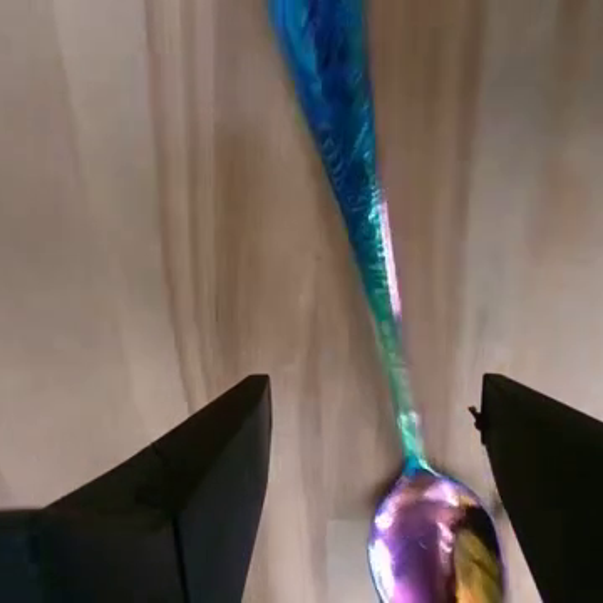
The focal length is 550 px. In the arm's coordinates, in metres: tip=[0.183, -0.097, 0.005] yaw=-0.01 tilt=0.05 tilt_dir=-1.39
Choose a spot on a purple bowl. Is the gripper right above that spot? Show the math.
Purple bowl: at (429, 540)
Where the gripper would land: (378, 357)
Offset right in the image ~ 0.014 m
Offset up in the image ~ -0.047 m
Image right, in the arm's axes = (cos(yaw), sin(yaw)) = (cos(-0.01), sin(-0.01)) = (1.000, -0.010)
Image up, in the arm's axes = (-sin(yaw), cos(yaw)) = (0.010, 1.000)
Move = offset right * image right + offset up * image up = 0.014 * (1.000, -0.010) + (-0.047) * (0.010, 1.000) = (0.014, -0.047) m
Goal = tip + move = (0.183, -0.097) + (0.014, -0.047) = (0.197, -0.144) m
Distance to move = sqrt(0.014**2 + (-0.047)**2) = 0.049 m
Lined up (within 0.02 m)? 0.049 >= 0.02, so no
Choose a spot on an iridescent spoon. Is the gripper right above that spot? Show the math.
Iridescent spoon: at (376, 287)
Where the gripper would land: (378, 357)
Offset right in the image ~ -0.001 m
Offset up in the image ~ 0.018 m
Image right, in the arm's axes = (cos(yaw), sin(yaw)) = (cos(-0.01), sin(-0.01)) = (1.000, -0.010)
Image up, in the arm's axes = (-sin(yaw), cos(yaw)) = (0.010, 1.000)
Move = offset right * image right + offset up * image up = -0.001 * (1.000, -0.010) + 0.018 * (0.010, 1.000) = (-0.001, 0.018) m
Goal = tip + move = (0.183, -0.097) + (-0.001, 0.018) = (0.182, -0.079) m
Distance to move = sqrt((-0.001)**2 + 0.018**2) = 0.018 m
Lined up (within 0.02 m)? 0.018 < 0.02, so yes
